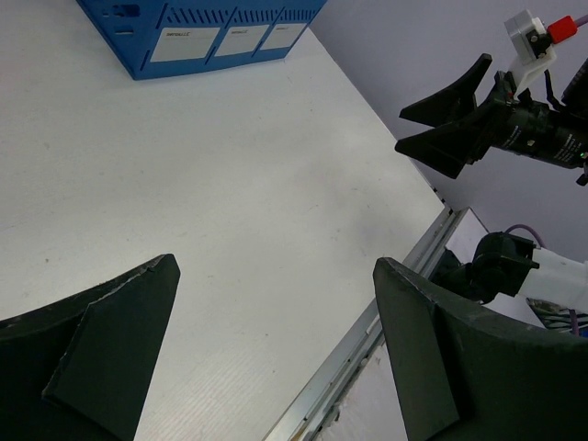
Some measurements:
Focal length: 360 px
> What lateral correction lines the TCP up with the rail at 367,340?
Right 0.111 m
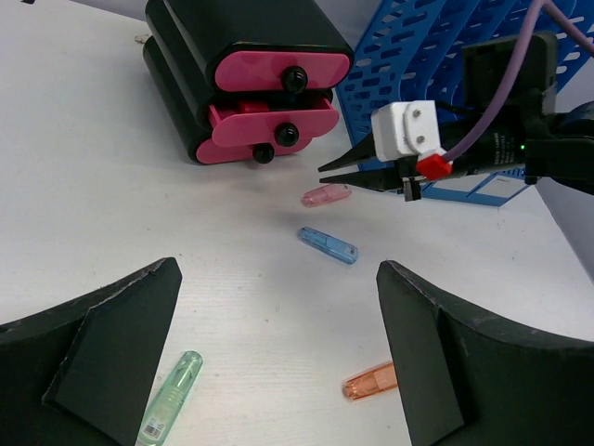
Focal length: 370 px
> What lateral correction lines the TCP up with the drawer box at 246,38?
Left 0.041 m
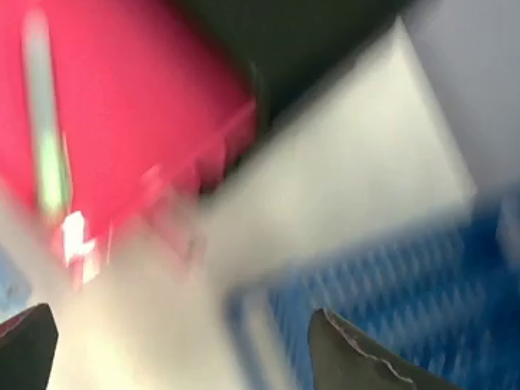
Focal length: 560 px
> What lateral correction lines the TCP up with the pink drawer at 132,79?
Left 0.039 m
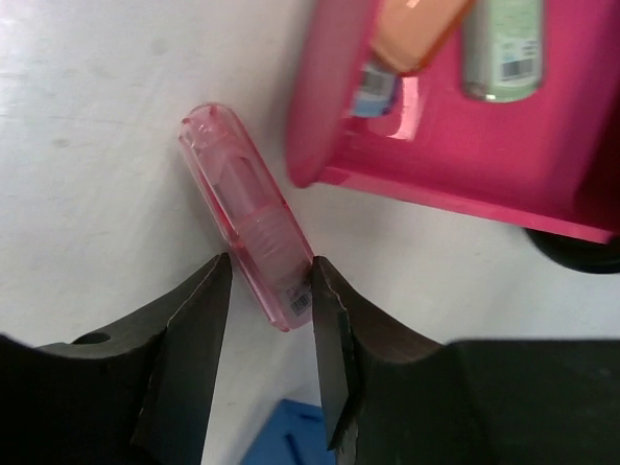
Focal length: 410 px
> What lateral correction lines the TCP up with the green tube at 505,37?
Right 0.080 m
